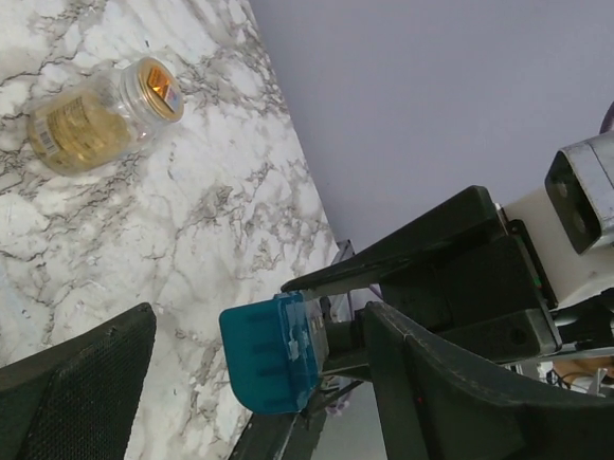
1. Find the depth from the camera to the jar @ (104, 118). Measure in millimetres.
243mm.
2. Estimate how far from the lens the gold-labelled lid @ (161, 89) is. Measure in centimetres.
24.5cm.
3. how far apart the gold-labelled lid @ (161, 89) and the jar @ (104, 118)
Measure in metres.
0.038m.
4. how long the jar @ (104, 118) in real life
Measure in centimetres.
10.2cm.
